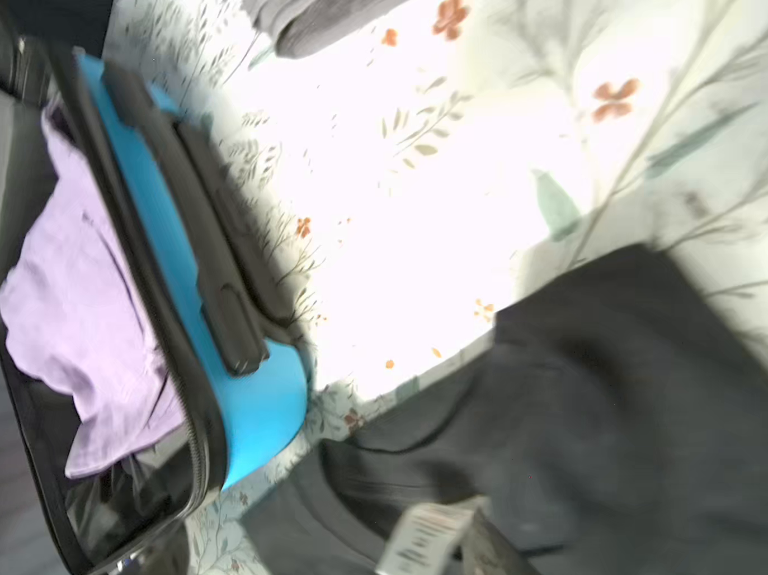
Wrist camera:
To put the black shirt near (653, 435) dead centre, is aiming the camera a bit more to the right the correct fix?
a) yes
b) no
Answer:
a
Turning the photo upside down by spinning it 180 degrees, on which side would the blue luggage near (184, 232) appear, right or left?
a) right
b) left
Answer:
a
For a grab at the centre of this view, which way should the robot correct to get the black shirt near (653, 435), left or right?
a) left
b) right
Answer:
b
